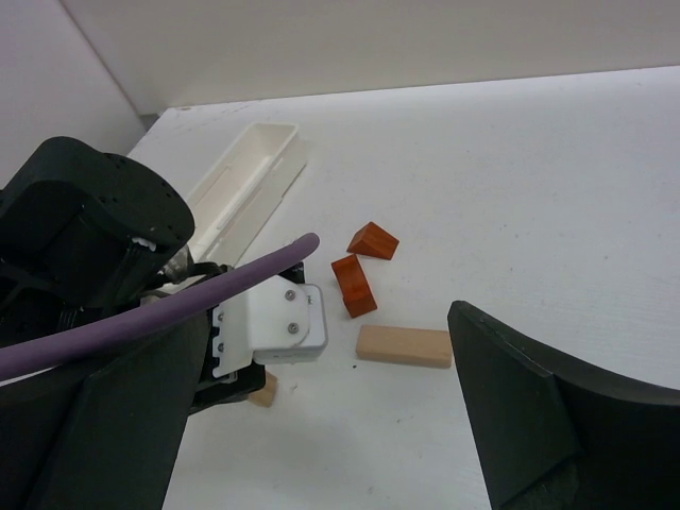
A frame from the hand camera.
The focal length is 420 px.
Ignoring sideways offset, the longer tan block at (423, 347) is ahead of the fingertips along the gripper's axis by 0.103 metres.
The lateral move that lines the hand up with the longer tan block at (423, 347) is 0.081 metres right.
